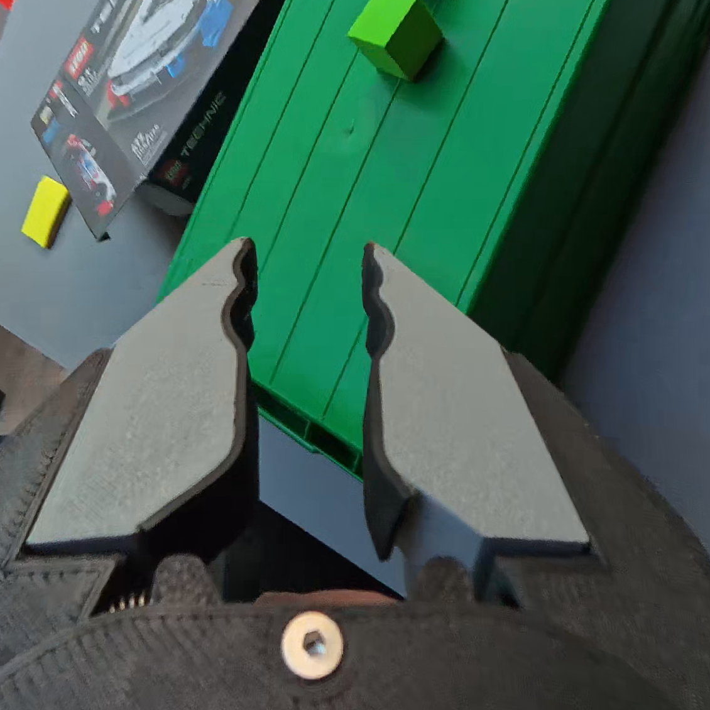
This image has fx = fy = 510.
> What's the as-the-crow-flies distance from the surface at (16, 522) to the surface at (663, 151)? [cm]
31 centimetres
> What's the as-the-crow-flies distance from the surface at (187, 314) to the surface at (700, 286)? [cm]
24 centimetres
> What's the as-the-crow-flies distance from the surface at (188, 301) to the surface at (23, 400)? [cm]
234 centimetres
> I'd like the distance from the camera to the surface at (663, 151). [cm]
26 centimetres
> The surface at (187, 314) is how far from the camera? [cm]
10 centimetres
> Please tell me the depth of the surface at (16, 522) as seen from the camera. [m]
0.06 metres
